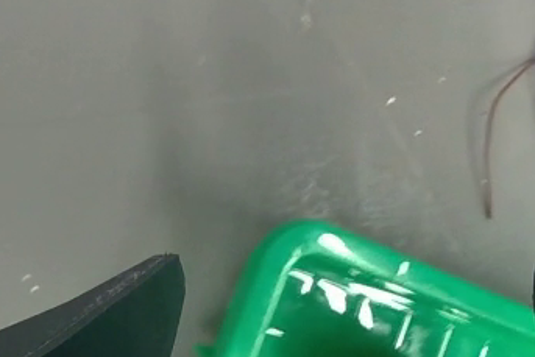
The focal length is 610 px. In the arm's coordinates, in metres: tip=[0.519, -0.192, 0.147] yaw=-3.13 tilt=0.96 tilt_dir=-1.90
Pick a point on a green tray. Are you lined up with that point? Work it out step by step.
Green tray: pixel (329, 306)
Going straight down, the gripper lands at: (278, 249)
Offset right in the picture ≈ 0.043 m
Offset up in the picture ≈ -0.031 m
Picture right, in the arm's axes = (cos(yaw), sin(yaw)) = (cos(-3.13), sin(-3.13)) = (-1.000, -0.012)
Picture up, in the arm's axes = (-sin(yaw), cos(yaw)) = (0.012, -1.000)
Move = offset right × picture right + offset up × picture up = 0.043 × (-1.000, -0.012) + (-0.031) × (0.012, -1.000) = (-0.043, 0.030) m
Goal = tip + move = (0.519, -0.192) + (-0.043, 0.030) = (0.476, -0.162) m
Distance to move = √((-0.043)² + 0.030²) = 0.052 m
Lined up (within 0.02 m)? 0.052 ≥ 0.02, so no
